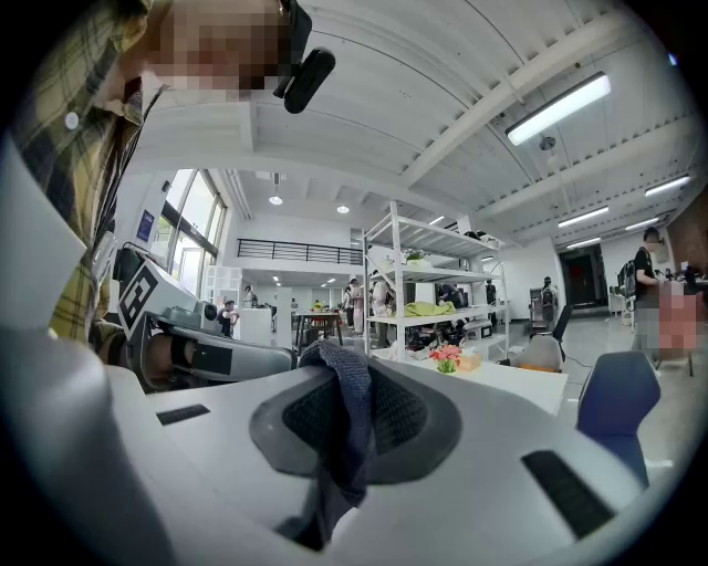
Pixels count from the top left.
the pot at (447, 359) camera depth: 64cm
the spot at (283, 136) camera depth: 143cm
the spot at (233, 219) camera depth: 566cm
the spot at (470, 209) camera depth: 276cm
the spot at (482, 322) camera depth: 186cm
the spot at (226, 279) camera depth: 417cm
